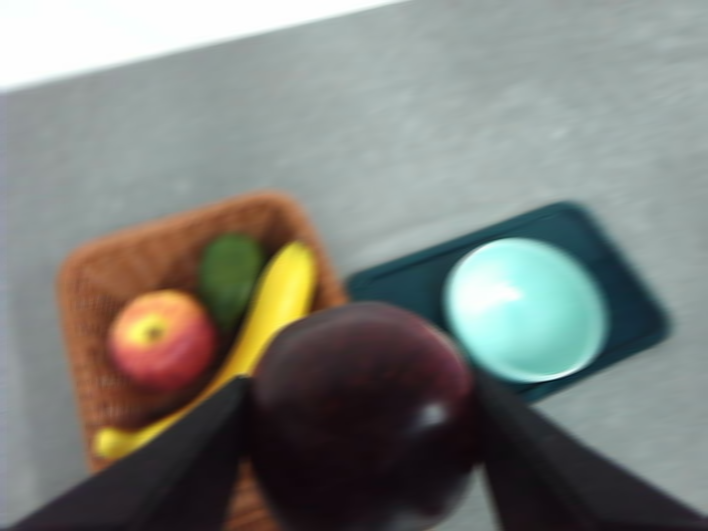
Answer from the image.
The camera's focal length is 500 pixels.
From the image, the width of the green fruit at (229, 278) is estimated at 4 centimeters.
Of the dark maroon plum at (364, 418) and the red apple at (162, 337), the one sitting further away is the red apple.
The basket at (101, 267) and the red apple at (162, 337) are 10 centimeters apart.
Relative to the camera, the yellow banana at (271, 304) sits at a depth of 38 centimeters.
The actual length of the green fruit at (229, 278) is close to 7 centimeters.
